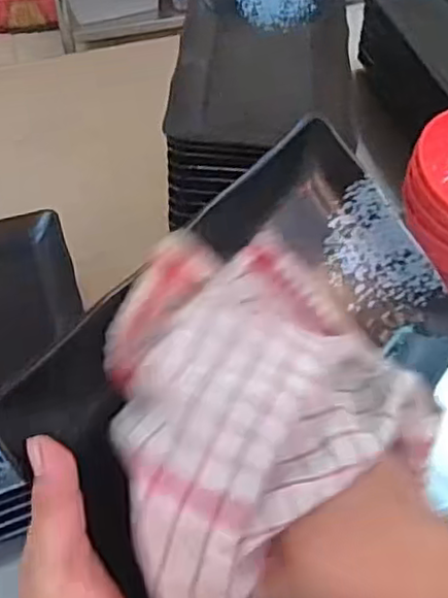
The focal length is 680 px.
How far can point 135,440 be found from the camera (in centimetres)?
30.6

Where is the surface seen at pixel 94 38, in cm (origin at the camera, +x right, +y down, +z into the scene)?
(-38.7, -77.3, 191.3)

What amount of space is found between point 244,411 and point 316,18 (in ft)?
1.785

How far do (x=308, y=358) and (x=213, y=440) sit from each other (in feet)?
0.207

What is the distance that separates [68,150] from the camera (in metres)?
0.847

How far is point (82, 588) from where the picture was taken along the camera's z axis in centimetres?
30.0

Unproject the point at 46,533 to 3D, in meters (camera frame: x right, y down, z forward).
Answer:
(-0.073, 0.093, 0.299)

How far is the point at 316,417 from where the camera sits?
1.101 ft

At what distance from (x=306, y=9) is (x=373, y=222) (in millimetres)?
397

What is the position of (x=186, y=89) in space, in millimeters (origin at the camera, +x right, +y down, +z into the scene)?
(-35, -199, 622)

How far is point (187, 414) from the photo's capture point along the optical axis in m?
0.303

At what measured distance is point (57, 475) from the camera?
0.302m

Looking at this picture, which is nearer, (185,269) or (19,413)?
(19,413)

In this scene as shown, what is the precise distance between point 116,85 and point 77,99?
0.183 ft

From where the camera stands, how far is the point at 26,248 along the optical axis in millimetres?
608

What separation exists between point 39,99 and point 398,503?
673 mm

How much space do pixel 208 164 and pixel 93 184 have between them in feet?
0.985

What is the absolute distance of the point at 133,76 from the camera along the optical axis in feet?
2.827

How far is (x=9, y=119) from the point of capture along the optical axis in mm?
808
